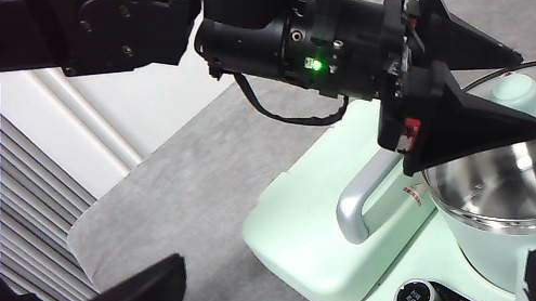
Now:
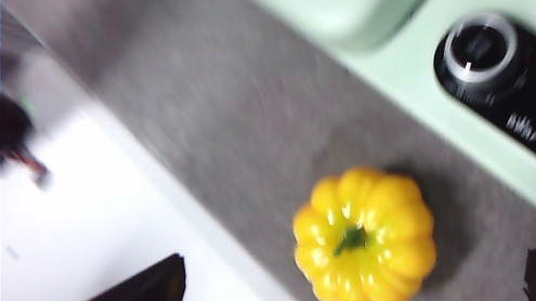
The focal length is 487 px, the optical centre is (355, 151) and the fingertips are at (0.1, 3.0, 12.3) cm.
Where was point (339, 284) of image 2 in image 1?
out of view
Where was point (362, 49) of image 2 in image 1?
out of view
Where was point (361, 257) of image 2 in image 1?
out of view
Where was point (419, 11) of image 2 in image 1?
[383, 282]
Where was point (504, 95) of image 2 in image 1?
out of view
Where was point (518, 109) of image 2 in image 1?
out of view
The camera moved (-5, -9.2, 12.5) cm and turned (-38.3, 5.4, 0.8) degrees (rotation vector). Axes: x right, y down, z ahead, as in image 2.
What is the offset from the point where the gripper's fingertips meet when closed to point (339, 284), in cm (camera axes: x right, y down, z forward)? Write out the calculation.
In image 1: out of view, so can't triangulate
Estimated depth: about 26.6 cm
Right of the camera = (x - centre x) * depth / focal length = (339 - 355) * 26.6 / 487 = -0.9 cm
Down from the camera = (y - centre y) * depth / focal length = (284 - 151) * 26.6 / 487 = 7.3 cm
From the fingertips = (right, down, depth) - fingertips = (-0.9, 7.3, 26.6) - (0.1, 3.0, 12.3) = (-1.0, 4.3, 14.3) cm
Between the fingers? no
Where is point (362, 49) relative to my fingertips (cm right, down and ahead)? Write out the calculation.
In image 1: out of view, so can't triangulate
Estimated depth: about 26.6 cm
Right of the camera = (x - centre x) * depth / focal length = (362 - 355) * 26.6 / 487 = 0.4 cm
Down from the camera = (y - centre y) * depth / focal length = (49 - 151) * 26.6 / 487 = -5.6 cm
From the fingertips = (right, down, depth) - fingertips = (0.4, -5.6, 26.6) - (0.1, 3.0, 12.3) = (0.3, -8.6, 14.3) cm
Between the fingers? no
